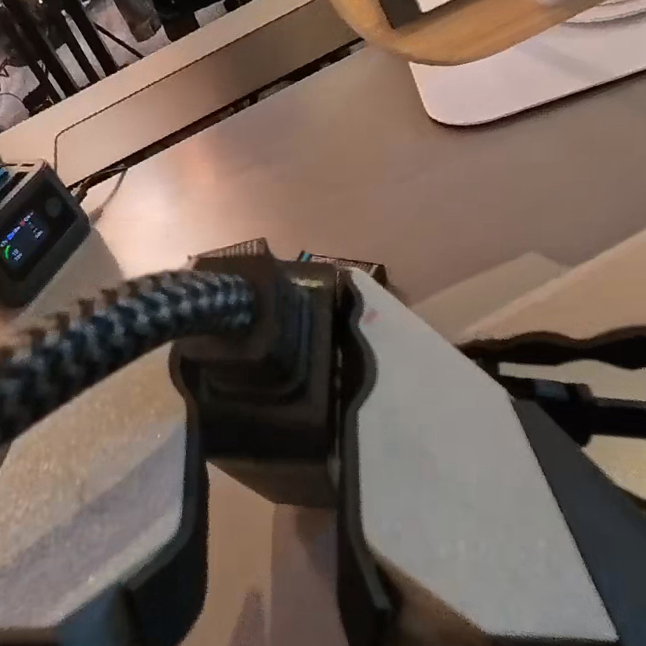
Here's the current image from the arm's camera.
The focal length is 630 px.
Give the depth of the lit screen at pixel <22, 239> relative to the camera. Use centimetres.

Depth: 33.8 centimetres.

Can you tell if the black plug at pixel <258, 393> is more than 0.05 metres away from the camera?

yes

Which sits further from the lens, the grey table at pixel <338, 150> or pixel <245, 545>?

Farther: the grey table at pixel <338, 150>

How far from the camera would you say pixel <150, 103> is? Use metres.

The depth is 0.475 metres.

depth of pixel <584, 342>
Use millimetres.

Roughly 114 millimetres from the viewpoint.

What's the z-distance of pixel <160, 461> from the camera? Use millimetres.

81 millimetres.

